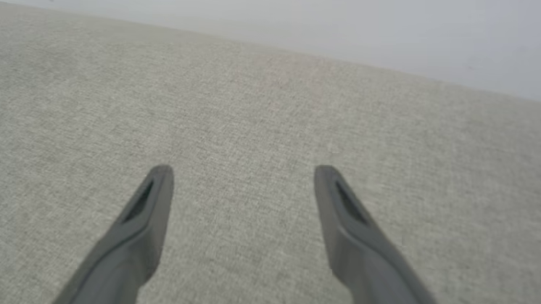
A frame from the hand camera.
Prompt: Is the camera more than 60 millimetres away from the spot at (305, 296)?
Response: Yes

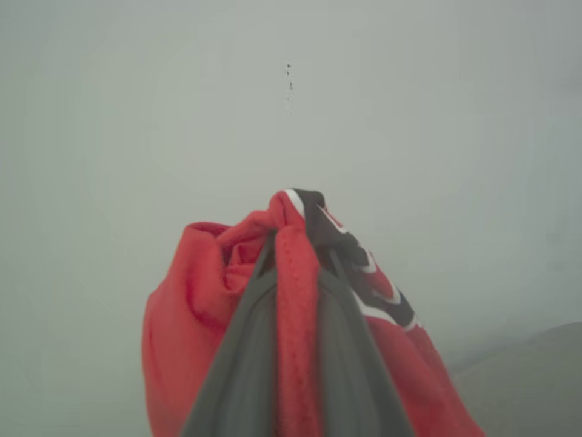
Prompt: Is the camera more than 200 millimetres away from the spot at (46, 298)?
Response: Yes

